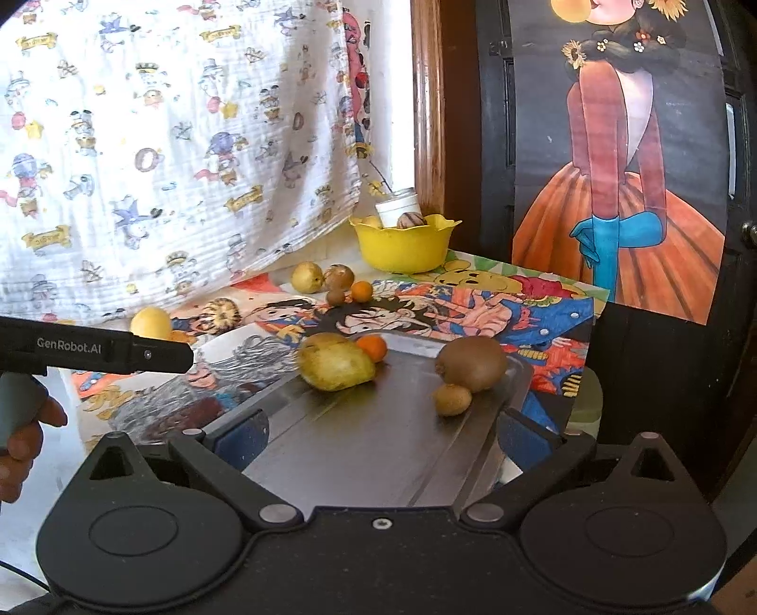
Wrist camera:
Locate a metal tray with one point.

379,454

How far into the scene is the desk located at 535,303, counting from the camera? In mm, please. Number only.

434

